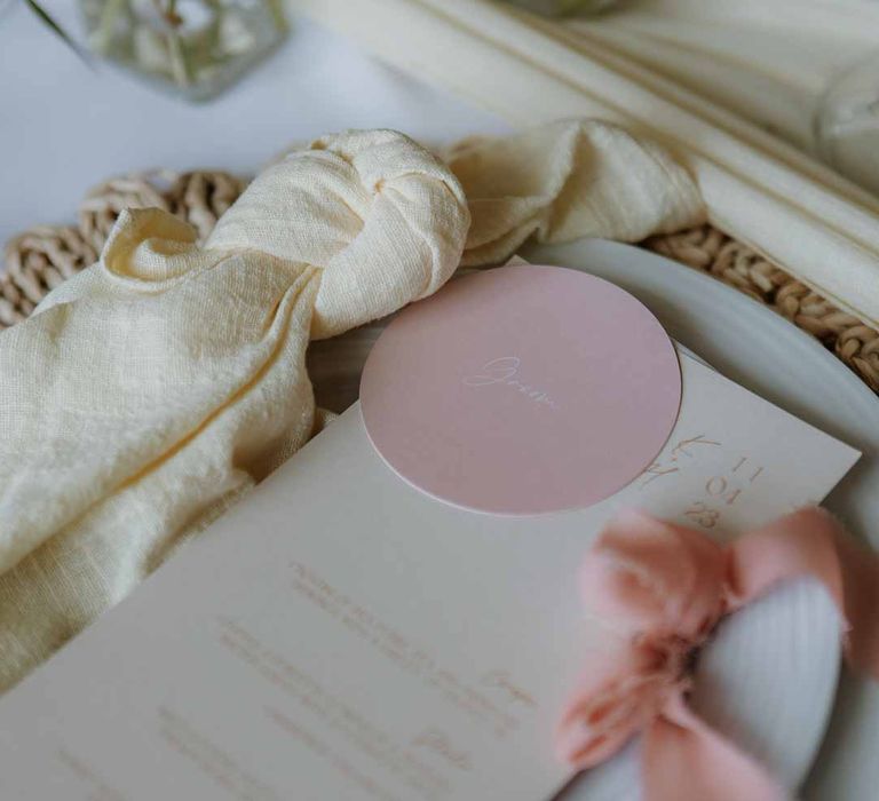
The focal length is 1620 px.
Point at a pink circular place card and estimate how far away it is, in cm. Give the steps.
Position in the image: (521, 391)
Endpoints: (361, 401), (679, 380)
Apparent size = √((679 − 361)² + (401 − 380)²) = 319 px
Real size ≈ 9.0 cm
Depth = focal length × real size / apparent size = 1620 × 9.0 / 319 = 45.7 cm
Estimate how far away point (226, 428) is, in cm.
43.5
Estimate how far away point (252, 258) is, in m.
0.461
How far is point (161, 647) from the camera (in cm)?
41.2
